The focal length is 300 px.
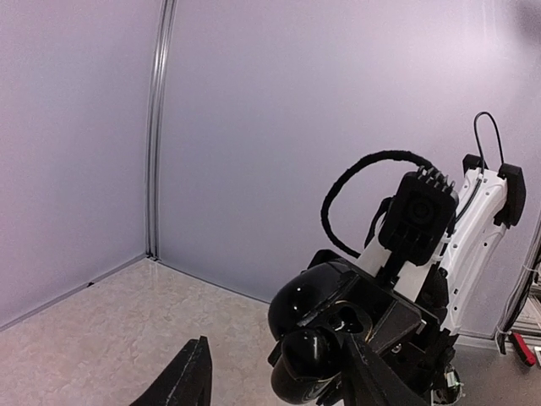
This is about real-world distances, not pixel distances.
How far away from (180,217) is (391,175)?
0.581 m

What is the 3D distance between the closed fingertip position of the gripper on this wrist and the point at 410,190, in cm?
11.0

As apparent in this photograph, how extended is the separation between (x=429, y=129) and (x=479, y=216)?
12.29 inches

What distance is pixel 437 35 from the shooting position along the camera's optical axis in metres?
0.496

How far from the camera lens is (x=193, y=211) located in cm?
81.7

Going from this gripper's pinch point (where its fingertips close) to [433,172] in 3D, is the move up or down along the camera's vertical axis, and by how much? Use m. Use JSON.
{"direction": "up", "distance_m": 0.068}

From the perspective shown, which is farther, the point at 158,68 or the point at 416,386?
the point at 158,68

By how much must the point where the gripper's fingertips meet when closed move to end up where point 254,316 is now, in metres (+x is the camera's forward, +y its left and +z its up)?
(0.543, 0.038, -0.203)

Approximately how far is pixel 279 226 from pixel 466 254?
1.561ft

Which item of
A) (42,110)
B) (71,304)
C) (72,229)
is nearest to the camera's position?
(42,110)

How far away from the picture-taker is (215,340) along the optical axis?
543mm

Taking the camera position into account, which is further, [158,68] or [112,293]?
[158,68]

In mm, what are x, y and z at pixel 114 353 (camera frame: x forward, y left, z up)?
(452, 290, -277)

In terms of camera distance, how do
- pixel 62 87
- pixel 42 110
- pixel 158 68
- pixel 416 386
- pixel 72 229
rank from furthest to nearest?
pixel 158 68
pixel 72 229
pixel 62 87
pixel 42 110
pixel 416 386

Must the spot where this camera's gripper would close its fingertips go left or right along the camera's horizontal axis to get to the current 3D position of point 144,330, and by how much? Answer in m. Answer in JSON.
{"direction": "left", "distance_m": 0.260}

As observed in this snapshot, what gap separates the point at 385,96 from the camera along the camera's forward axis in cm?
57.3

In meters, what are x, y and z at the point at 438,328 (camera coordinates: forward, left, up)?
(0.159, -0.107, -0.080)

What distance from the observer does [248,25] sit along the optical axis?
64.7cm

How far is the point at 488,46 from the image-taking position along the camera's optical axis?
17.91 inches

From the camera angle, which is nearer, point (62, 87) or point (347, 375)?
point (347, 375)

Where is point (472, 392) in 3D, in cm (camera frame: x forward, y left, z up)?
(40.6, -39.3, -36.7)

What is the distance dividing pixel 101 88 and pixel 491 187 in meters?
0.793

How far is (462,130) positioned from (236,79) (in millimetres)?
536

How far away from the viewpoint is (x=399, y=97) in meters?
0.562

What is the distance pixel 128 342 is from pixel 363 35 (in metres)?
0.792

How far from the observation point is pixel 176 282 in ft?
2.392

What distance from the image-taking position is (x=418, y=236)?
0.153m
